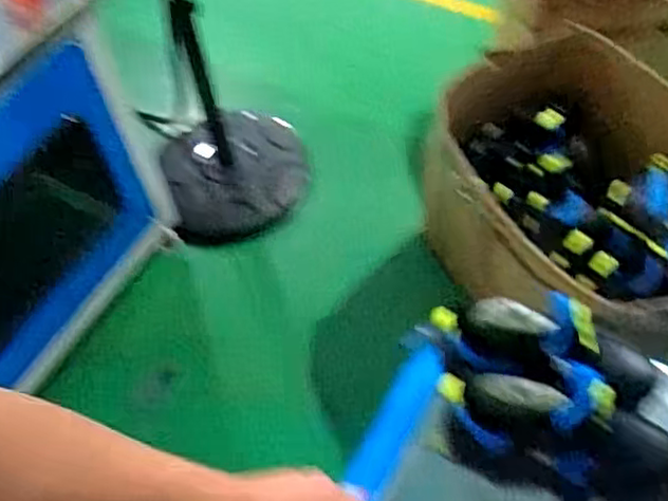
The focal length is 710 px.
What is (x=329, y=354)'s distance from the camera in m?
1.73

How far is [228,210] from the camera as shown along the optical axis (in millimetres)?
1879

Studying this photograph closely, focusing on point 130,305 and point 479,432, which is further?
point 130,305

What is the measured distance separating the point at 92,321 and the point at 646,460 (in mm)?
1342

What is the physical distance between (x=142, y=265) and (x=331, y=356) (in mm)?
522

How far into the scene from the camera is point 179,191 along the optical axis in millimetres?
1863

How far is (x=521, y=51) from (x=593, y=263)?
18.99 inches

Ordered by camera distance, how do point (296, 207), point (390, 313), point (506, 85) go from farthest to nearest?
point (296, 207) → point (390, 313) → point (506, 85)

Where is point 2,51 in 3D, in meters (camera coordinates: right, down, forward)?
(-0.632, -0.380, 1.358)

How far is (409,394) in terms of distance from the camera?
836mm

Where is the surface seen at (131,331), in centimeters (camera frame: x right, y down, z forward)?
(-49.6, 19.8, 174.5)

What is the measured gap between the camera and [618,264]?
4.365 ft

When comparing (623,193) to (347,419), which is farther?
(347,419)

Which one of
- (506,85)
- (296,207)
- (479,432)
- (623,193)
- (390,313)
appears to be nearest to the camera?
(479,432)

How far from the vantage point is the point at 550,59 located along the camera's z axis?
4.862 feet

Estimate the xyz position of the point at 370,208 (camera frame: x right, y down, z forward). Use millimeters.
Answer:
(93, -107, 1819)

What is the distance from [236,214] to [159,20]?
0.51 metres

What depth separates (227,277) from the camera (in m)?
1.86

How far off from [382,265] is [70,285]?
0.74 m

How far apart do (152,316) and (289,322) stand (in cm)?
33.9

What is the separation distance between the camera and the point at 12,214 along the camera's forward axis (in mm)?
1470

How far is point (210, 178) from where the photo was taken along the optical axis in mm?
1905
